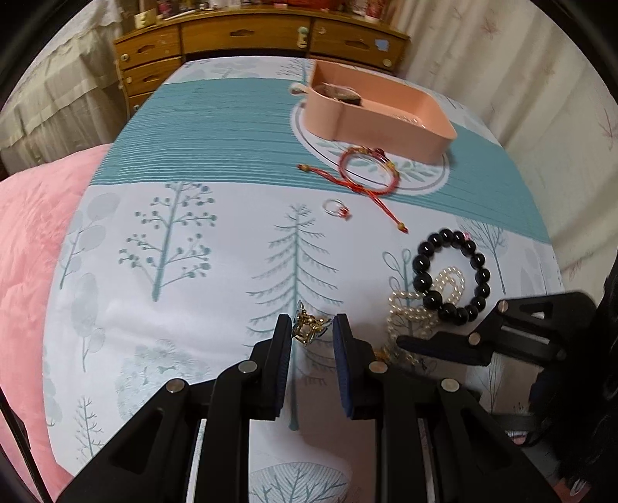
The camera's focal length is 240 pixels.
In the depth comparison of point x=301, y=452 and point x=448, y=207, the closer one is point x=301, y=452.
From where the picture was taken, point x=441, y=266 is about 18.3 centimetres away.
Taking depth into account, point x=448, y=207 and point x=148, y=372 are 30.1 centimetres apart.
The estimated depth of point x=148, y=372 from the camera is 11.7 centimetres.
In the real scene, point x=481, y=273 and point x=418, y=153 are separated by 14.5 centimetres, point to point.
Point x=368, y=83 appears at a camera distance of 26.6 centimetres.
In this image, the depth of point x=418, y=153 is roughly 23.1 centimetres.
